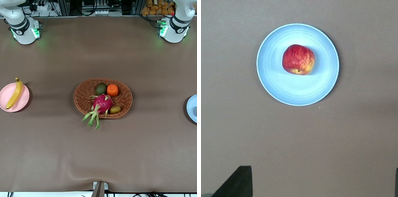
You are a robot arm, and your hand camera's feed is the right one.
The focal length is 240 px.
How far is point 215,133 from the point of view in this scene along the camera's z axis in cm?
69.5

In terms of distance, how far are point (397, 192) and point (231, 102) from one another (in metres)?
0.577

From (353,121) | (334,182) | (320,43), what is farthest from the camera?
(334,182)

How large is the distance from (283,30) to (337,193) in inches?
18.14

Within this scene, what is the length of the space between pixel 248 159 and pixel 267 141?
0.075m

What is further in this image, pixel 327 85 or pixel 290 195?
pixel 290 195

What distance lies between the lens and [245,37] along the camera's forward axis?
2.041ft

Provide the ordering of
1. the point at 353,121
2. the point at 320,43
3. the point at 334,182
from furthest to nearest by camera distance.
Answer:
the point at 334,182 → the point at 353,121 → the point at 320,43

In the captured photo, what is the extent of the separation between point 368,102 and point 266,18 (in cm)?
32.6

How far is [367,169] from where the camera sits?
650 millimetres

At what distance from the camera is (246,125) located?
2.217ft

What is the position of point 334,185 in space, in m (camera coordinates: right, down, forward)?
(0.098, 0.242, 0.676)

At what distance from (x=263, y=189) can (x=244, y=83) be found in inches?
11.77

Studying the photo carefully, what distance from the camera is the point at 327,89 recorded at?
0.596 m

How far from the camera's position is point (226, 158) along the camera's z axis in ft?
2.320

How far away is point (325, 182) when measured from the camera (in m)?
0.678

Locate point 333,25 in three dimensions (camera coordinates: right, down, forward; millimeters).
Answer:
(81, -177, 580)

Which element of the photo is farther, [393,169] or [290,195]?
[290,195]

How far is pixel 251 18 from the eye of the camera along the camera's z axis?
60.9cm

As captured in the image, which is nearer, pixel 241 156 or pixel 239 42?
pixel 239 42

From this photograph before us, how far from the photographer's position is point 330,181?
2.214 ft

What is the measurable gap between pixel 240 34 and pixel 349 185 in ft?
1.607

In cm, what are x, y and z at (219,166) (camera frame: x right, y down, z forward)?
(-21.7, 18.6, 71.7)
